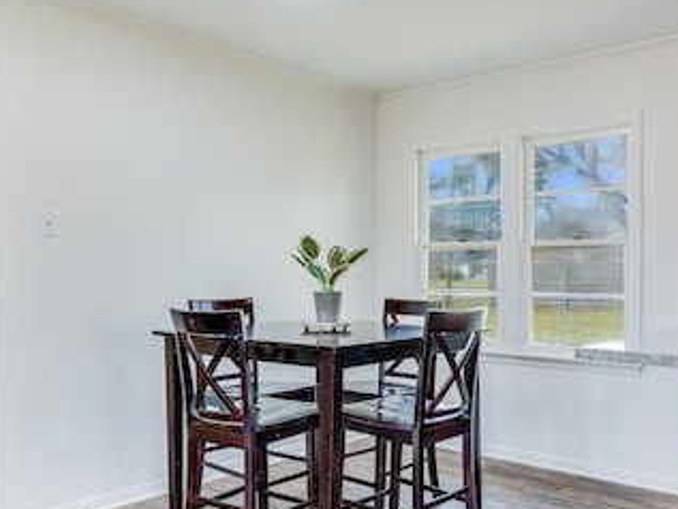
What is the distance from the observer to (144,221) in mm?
3748

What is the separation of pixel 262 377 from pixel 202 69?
5.93ft

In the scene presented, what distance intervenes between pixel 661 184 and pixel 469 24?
1.34m

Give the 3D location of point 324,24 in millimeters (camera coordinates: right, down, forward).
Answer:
(-65, -1178, 3728)

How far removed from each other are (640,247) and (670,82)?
89 cm

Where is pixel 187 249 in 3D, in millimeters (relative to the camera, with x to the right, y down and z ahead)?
(-812, -24, 3937)

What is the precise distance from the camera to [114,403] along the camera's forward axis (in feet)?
11.8

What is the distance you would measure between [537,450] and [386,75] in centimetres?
256

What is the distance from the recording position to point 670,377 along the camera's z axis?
3.60m

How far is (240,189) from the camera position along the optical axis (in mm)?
4236

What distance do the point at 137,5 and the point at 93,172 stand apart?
2.70 feet

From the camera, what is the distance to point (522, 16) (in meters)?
3.50

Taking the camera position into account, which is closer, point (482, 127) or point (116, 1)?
point (116, 1)

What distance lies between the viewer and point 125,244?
3660 millimetres

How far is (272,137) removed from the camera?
4.45m

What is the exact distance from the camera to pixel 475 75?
457cm

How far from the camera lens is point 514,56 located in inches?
163

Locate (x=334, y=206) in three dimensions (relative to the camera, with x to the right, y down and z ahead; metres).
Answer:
(-0.02, -0.32, 4.83)

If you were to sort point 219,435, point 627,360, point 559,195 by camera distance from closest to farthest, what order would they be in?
point 627,360 → point 219,435 → point 559,195

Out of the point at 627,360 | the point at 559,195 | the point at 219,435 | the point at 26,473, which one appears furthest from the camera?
the point at 559,195

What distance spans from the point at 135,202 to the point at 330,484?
6.25 feet

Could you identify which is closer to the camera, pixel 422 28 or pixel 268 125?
pixel 422 28

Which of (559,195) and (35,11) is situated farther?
(559,195)
